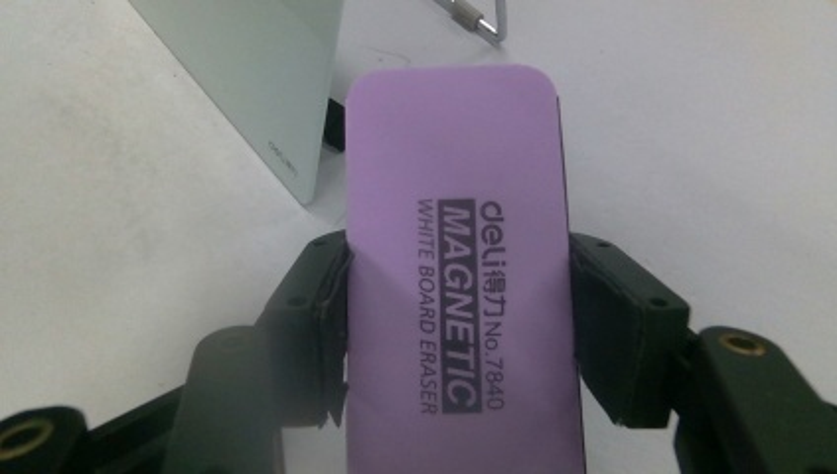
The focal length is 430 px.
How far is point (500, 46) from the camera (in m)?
0.236
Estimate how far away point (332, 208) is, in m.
0.192
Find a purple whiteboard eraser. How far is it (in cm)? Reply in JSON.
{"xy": [462, 409], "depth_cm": 8.0}
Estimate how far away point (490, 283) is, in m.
0.081
